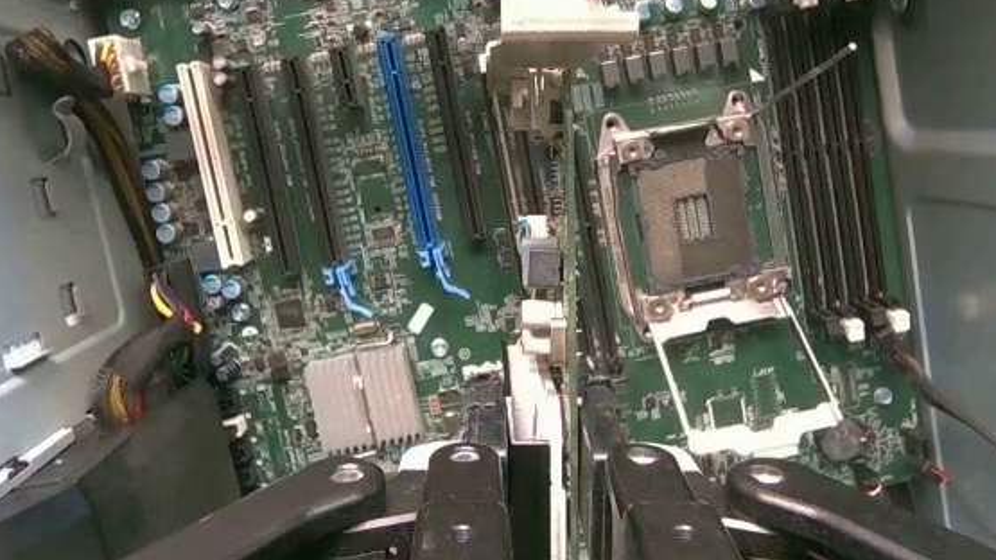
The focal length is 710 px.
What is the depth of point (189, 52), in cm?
29.8
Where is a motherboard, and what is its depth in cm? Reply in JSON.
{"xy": [390, 216], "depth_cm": 30.7}
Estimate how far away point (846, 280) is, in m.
0.316
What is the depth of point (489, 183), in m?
0.306
